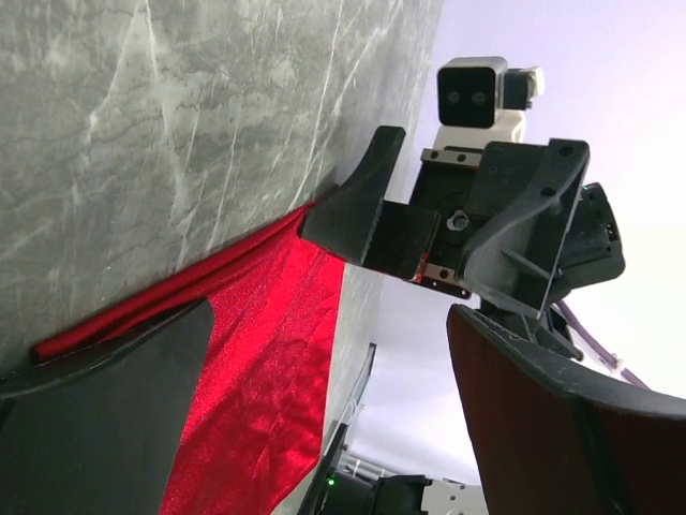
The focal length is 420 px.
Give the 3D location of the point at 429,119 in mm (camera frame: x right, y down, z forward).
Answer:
(127, -204, 607)

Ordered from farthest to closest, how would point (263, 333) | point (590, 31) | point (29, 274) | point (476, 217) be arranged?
point (590, 31) > point (476, 217) > point (263, 333) > point (29, 274)

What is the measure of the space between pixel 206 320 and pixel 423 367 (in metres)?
0.680

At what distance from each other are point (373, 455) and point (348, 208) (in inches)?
31.03

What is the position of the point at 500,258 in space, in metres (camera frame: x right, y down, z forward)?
(0.076, -0.001, 0.200)

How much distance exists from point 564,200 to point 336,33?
0.150 meters

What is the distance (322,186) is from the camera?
0.829ft

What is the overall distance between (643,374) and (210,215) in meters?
0.747

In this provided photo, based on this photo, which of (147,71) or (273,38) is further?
(273,38)

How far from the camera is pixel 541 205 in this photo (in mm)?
209

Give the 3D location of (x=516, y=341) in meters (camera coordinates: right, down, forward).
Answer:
(0.044, 0.020, 0.105)

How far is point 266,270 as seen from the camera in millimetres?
198

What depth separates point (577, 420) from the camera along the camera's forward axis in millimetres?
66

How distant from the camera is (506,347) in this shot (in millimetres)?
99

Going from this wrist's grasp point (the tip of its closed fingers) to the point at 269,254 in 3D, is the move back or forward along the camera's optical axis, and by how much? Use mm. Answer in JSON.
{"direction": "forward", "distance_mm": 46}

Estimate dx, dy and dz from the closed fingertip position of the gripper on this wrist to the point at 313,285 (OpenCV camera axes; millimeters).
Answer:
(-12, -1, 126)

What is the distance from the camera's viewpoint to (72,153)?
88mm

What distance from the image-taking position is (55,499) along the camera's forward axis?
75 mm

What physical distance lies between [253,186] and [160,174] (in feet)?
0.185

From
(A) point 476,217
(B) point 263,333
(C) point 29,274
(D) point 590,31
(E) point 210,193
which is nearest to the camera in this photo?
(C) point 29,274

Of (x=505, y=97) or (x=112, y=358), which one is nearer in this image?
(x=112, y=358)

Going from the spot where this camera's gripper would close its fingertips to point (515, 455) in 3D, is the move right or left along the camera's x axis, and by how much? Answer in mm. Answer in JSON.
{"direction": "right", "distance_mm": 43}

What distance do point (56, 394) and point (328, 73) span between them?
19.1 cm

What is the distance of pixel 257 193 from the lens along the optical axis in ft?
0.573

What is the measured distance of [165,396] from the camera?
0.377 ft

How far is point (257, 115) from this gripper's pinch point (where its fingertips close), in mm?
77
